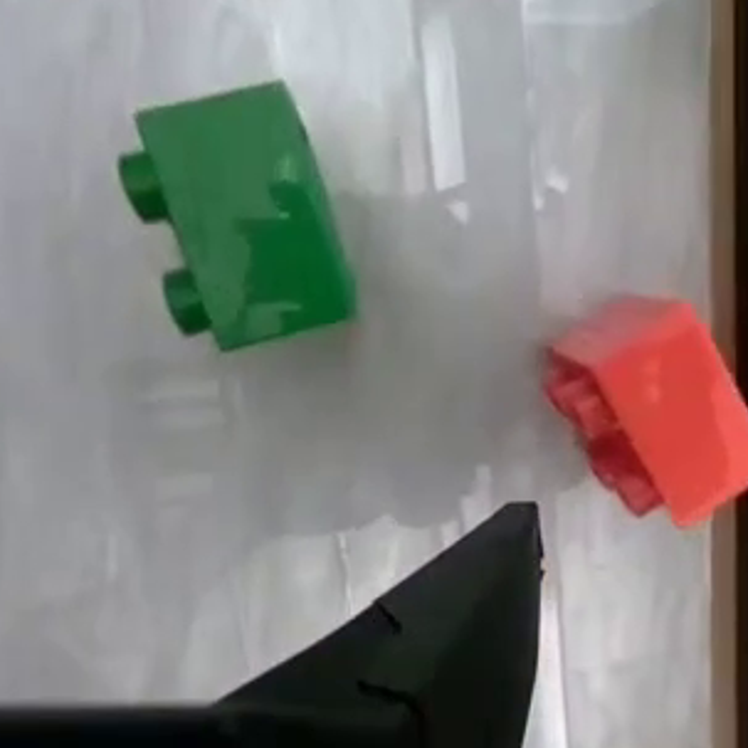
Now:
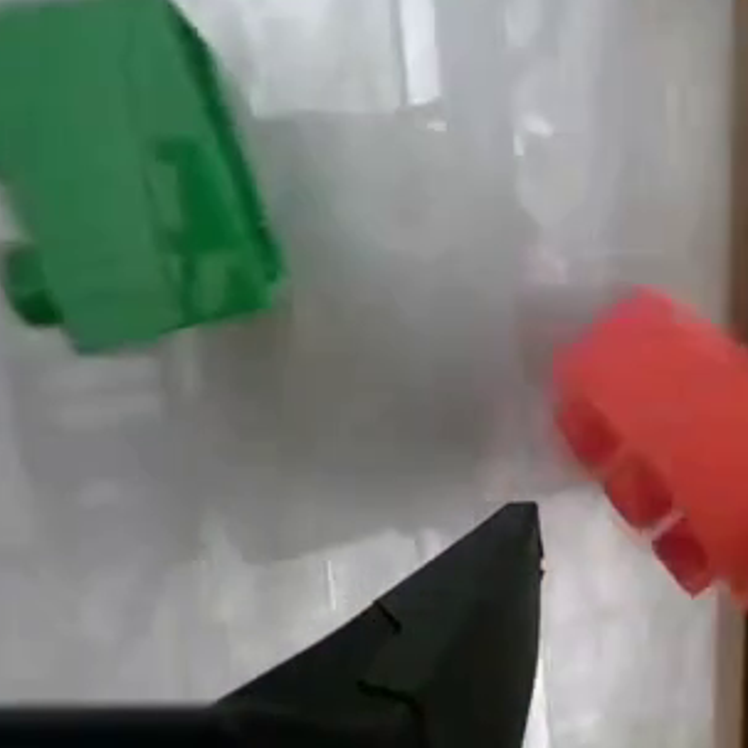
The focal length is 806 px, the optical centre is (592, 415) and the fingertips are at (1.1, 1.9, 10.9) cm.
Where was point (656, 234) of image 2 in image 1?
[650, 267]
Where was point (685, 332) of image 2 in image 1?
[660, 326]
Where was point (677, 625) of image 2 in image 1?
[674, 597]
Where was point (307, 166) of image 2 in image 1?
[377, 217]
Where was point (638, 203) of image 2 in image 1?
[635, 242]
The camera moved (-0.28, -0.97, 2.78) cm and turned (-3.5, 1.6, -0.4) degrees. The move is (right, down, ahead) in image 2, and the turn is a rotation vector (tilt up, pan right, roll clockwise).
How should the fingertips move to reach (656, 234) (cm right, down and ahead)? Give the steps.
Same point in image 1: (650, 267)
Lens distortion: small
Corrected for the turn = (650, 267) rotated by (3.5, -1.6, 0.4) degrees = (629, 216)
Parallax in x = 629 - 656 = -27 px
Pixels from centre = 629 - 592 = 37 px
Depth = (focal length * move right - pixels from centre * move ahead) / parallax = (806 * (-0.28) - 37 * 2.78) / (-27) = (-225.68 - 102.86) / (-27) = -328.54 / (-27) = 12.2 cm
Right of the camera = (x - centre x) * depth / focal length = (656 - 592) * 12.2 / 806 = 1.0 cm
Down from the camera = (y - centre y) * depth / focal length = (234 - 415) * 12.2 / 806 = -2.7 cm
From the fingertips = (right, down, depth) - fingertips = (1.0, -2.7, 12.2) - (1.1, 1.9, 10.9) = (-0.1, -4.6, 1.3) cm
Between the fingers? no
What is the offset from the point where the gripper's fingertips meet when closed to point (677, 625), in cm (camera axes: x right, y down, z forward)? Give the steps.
Same point in image 1: (674, 597)
Lens distortion: small
Corrected for the turn = (674, 597) rotated by (3.5, -1.6, 0.4) degrees = (649, 546)
Parallax in y = 546 - 625 = -79 px
Pixels from centre = 546 - 415 = 131 px
Depth = (focal length * move down - pixels from centre * move ahead) / parallax = (806 * (-0.97) - 131 * 2.78) / (-79) = (-781.82 - 364.18) / (-79) = -1146 / (-79) = 14.5 cm
Right of the camera = (x - centre x) * depth / focal length = (677 - 592) * 14.5 / 806 = 1.5 cm
Down from the camera = (y - centre y) * depth / focal length = (625 - 415) * 14.5 / 806 = 3.8 cm
From the fingertips = (right, down, depth) - fingertips = (1.5, 3.8, 14.5) - (1.1, 1.9, 10.9) = (0.4, 1.9, 3.6) cm
Between the fingers? no
